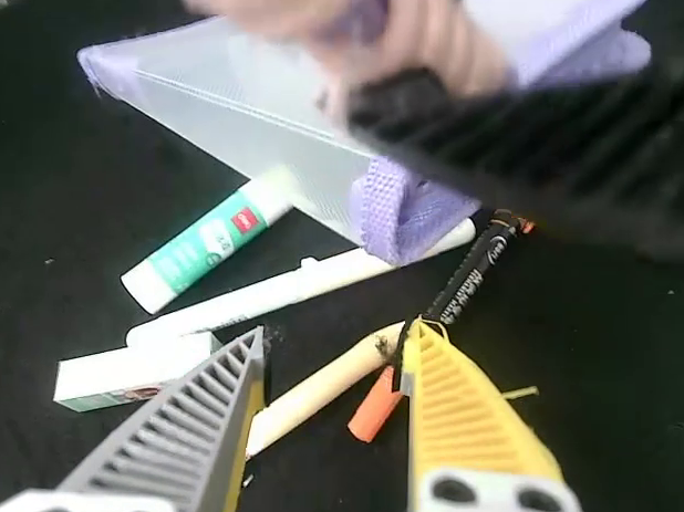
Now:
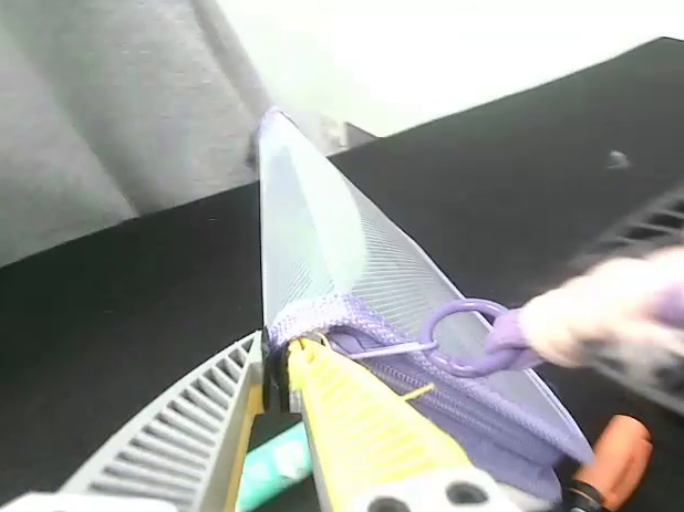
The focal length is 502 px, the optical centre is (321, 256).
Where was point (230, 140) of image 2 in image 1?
out of view
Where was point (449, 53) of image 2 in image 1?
out of view
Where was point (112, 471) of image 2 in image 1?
on the gripper
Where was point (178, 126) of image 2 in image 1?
out of view
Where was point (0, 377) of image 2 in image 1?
out of view
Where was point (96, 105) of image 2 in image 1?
out of view
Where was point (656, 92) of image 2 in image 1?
out of view
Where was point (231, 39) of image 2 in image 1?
out of view
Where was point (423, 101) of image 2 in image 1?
out of view
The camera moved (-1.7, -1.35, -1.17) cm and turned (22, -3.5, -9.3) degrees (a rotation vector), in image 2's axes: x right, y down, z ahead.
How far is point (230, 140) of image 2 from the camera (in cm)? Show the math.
In image 1: out of view, so can't triangulate
Depth ≈ 52.0 cm
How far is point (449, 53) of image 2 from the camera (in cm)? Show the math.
In image 1: out of view, so can't triangulate
Depth ≈ 99.7 cm
